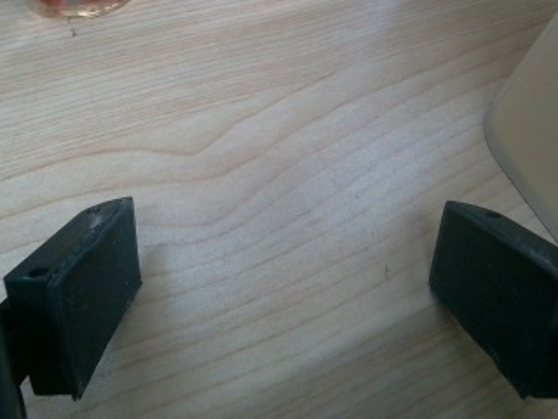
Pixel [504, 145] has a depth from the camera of 12.5 centimetres.
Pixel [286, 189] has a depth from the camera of 11.7 centimetres.
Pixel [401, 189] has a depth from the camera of 12.0 centimetres.
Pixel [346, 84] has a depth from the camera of 13.8 centimetres.
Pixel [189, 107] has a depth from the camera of 12.8 centimetres.
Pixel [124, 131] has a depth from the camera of 12.2 centimetres.
